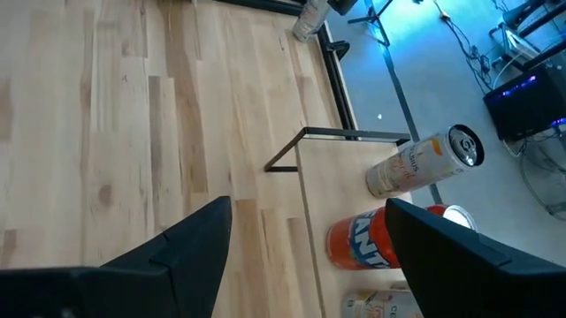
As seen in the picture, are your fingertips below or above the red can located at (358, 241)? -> Above
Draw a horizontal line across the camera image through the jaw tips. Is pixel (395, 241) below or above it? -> Below
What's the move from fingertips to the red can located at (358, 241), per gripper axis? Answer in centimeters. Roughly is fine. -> Right by 7cm, then down by 14cm, then forward by 17cm
